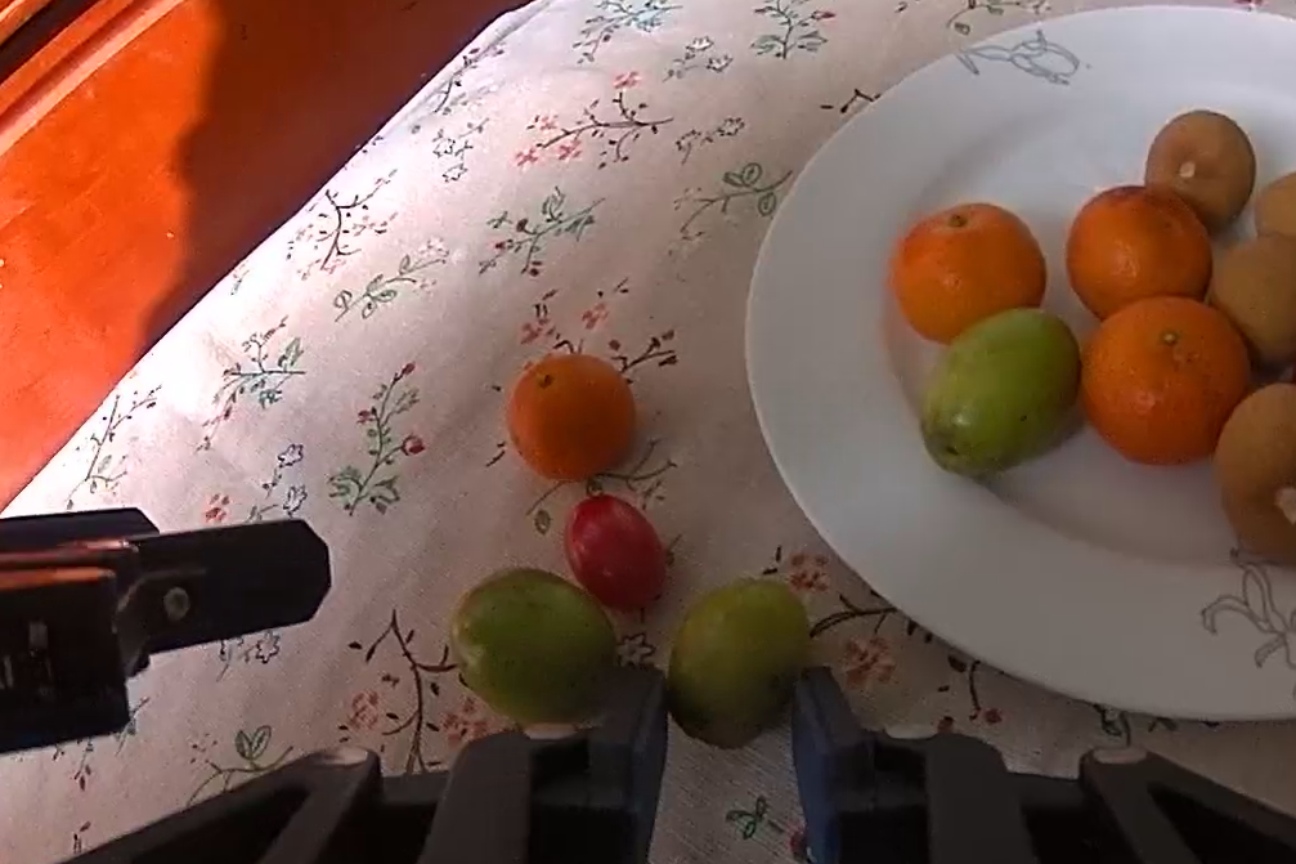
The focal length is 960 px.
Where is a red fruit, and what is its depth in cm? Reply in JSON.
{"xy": [614, 553], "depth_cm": 19.3}
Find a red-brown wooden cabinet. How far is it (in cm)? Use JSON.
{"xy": [130, 140], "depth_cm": 31.3}
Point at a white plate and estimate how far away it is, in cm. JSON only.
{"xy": [866, 421], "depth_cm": 19.6}
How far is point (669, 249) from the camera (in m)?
0.26
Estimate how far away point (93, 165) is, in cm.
30.7
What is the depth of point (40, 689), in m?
0.09
